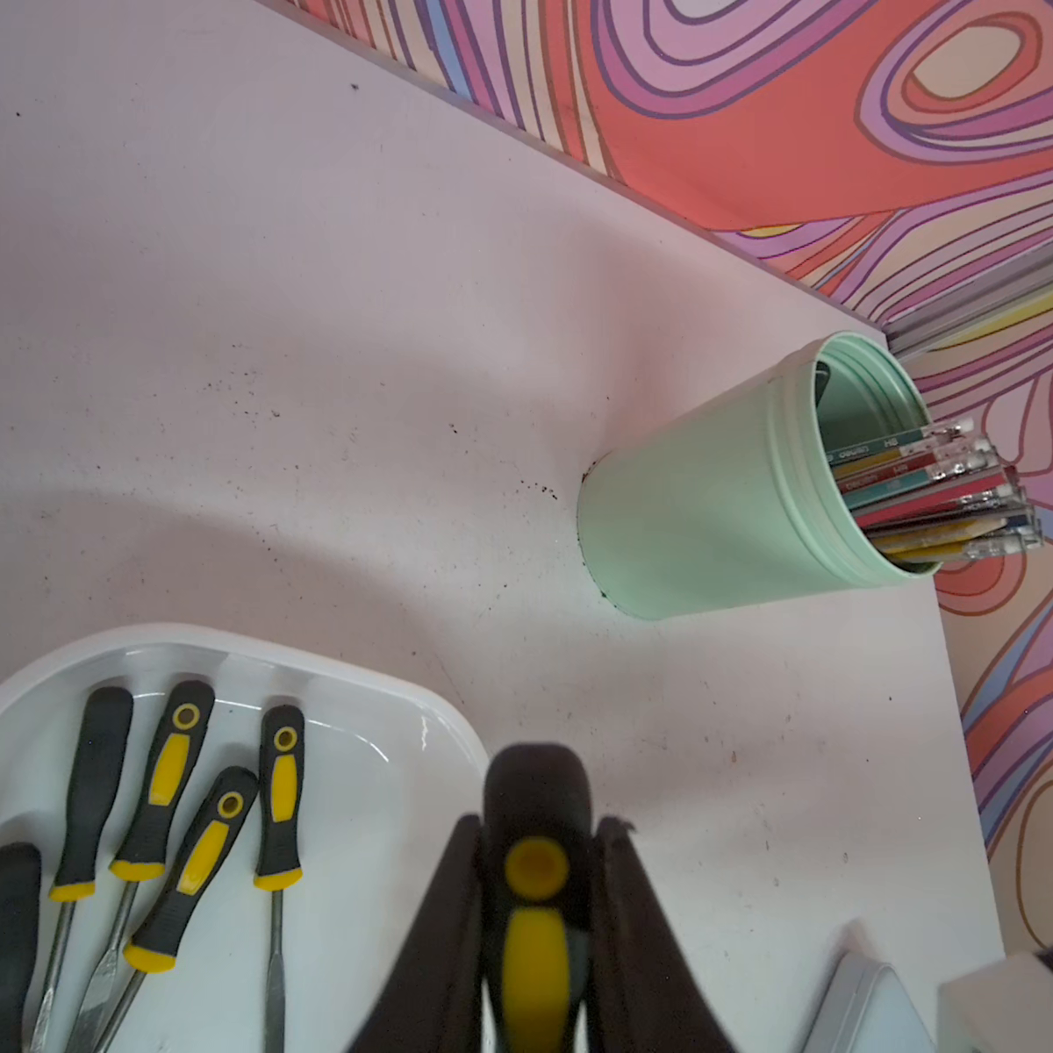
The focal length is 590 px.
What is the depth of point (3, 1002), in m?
0.176
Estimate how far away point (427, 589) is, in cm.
29.3
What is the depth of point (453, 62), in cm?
38.7
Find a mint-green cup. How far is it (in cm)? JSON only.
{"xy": [714, 520], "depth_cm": 26.8}
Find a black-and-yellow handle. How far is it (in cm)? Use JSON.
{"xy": [153, 949], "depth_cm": 19.7}
